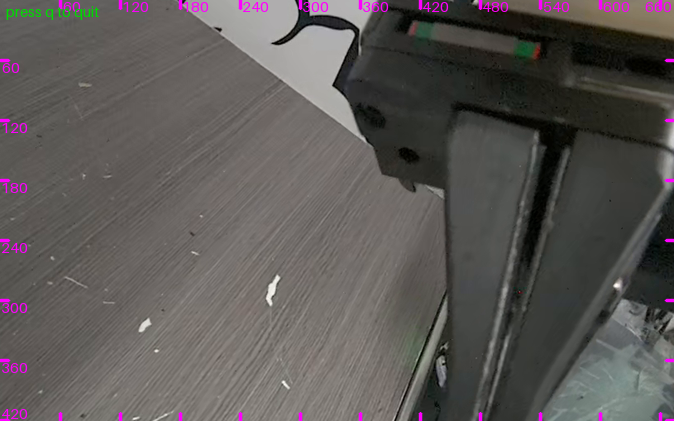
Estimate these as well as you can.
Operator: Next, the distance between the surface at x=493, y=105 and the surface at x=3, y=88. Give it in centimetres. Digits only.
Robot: 54.8
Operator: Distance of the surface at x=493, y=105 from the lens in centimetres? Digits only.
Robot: 11.4
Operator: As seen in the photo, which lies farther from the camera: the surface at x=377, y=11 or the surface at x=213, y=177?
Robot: surface at x=213, y=177
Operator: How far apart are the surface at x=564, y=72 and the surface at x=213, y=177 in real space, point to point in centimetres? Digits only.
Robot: 50.4
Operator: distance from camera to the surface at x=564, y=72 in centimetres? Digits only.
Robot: 11.1
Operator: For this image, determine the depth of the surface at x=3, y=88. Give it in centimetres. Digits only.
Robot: 55.8
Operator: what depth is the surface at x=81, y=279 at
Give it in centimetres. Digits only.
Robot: 45.9
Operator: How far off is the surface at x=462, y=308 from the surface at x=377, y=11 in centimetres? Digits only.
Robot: 7.0
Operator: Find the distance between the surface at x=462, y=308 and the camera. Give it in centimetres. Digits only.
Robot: 10.5
